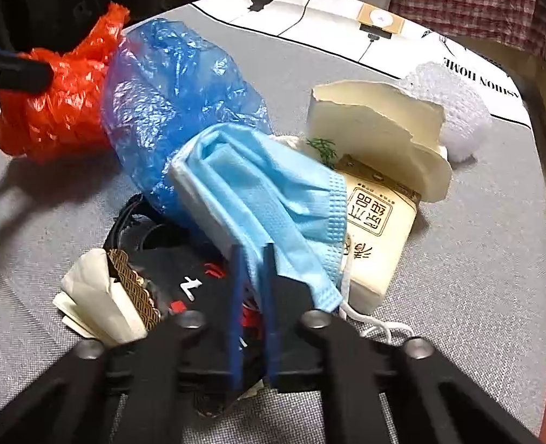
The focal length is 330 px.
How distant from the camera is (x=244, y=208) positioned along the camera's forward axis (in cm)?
12.9

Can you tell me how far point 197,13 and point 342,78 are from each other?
20.4 cm

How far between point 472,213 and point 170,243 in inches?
7.46

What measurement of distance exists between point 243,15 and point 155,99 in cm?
28.4

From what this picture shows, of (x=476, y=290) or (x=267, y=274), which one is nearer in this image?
(x=267, y=274)

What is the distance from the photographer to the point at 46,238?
16.4 cm

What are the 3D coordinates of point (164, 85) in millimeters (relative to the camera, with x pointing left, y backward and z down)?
(60, -166, -75)

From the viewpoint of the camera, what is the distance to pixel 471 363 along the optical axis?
13.8cm

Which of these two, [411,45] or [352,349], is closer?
[352,349]

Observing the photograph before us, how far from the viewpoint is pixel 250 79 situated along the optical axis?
273 mm

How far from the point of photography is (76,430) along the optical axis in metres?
0.045

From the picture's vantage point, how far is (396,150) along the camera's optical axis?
0.161 meters

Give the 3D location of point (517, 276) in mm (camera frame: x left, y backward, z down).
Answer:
(-153, -166, 40)

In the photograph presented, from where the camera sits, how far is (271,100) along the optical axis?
0.844 feet

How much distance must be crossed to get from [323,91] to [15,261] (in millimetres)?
198

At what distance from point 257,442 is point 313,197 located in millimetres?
111

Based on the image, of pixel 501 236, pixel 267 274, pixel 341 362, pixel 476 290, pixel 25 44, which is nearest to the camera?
pixel 341 362

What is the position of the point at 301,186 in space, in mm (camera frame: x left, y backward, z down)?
(-12, -141, -15)

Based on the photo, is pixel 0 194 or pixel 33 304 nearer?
pixel 33 304

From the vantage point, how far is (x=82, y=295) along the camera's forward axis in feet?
0.379

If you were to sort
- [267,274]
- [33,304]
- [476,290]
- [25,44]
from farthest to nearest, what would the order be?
[25,44], [476,290], [33,304], [267,274]

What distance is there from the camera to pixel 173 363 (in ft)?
0.217

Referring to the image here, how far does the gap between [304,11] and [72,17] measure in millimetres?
359
